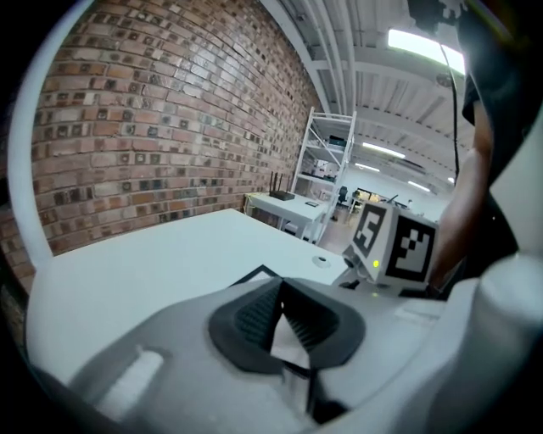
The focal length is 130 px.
Query: Which lies at a shorter distance from the camera: the surface at <348, 146> or the surface at <206, 104>?
A: the surface at <348, 146>
B: the surface at <206, 104>
Result: B
Query: Please report the distance between the lens and the surface at <320, 157>.
A: 2.09 m
B: 3.30 m
C: 5.20 m
Result: A
Query: The surface at <351, 251> — depth?
A: 0.15 m
B: 0.08 m
Result: A
Query: What depth would a depth sensor at the camera report for the surface at <367, 113>?
A: 2.86 m
B: 4.08 m
C: 2.01 m
Result: C
